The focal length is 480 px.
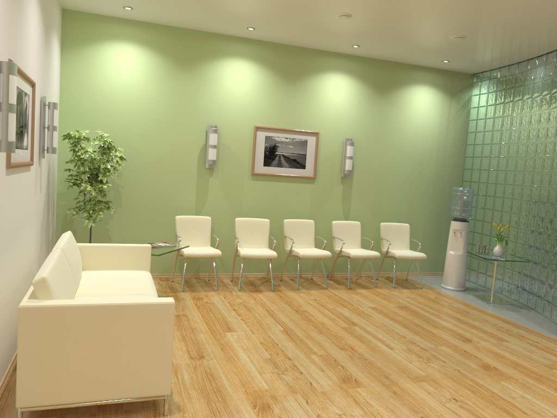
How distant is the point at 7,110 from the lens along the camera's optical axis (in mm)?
2576

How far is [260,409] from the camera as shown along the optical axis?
3.23 metres

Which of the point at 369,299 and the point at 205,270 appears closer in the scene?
the point at 369,299

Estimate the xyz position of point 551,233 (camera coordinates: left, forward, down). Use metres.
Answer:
(-3.39, 5.98, 0.31)

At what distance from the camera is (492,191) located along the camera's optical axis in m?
7.35

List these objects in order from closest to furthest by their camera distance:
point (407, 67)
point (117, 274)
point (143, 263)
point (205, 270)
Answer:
point (117, 274), point (143, 263), point (205, 270), point (407, 67)

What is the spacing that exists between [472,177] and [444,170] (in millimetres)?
453

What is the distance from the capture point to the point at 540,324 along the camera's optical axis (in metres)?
5.67

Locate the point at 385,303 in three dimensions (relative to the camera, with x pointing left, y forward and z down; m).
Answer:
(-1.36, 6.10, 1.19)

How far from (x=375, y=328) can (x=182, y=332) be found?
200 cm

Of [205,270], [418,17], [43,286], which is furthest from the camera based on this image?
[205,270]

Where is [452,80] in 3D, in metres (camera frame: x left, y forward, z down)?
(-2.82, 7.79, -2.08)

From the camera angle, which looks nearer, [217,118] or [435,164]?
[217,118]

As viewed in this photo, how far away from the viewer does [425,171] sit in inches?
307

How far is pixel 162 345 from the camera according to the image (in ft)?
9.81

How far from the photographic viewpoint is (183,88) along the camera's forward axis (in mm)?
6437

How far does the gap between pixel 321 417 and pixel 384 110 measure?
5.33 metres

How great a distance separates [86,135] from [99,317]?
12.7 ft

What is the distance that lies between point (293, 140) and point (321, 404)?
4358 millimetres

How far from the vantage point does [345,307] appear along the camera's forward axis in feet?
19.0

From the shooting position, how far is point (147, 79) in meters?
6.28

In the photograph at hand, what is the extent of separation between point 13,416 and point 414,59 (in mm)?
6590
